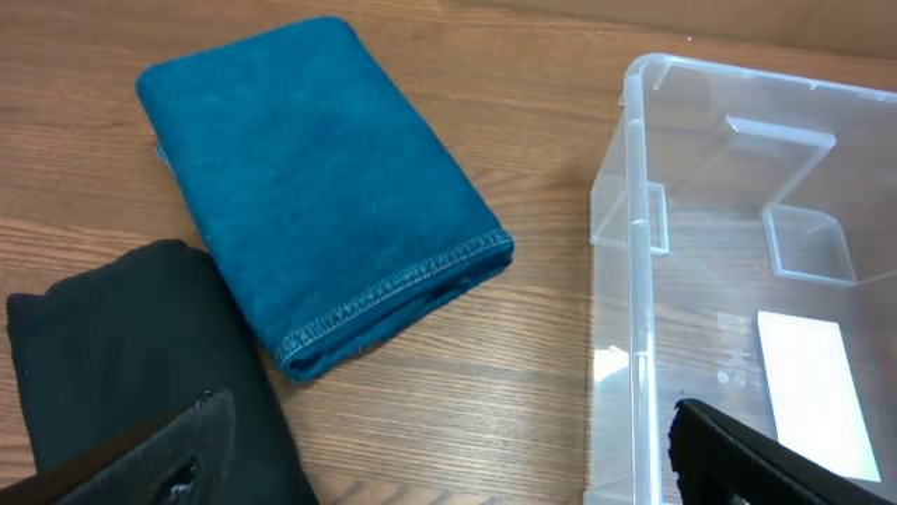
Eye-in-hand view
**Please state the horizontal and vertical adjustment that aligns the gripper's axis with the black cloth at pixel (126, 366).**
Left: 20.8 cm, then down: 12.1 cm

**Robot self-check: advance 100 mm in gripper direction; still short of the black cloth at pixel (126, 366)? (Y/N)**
Y

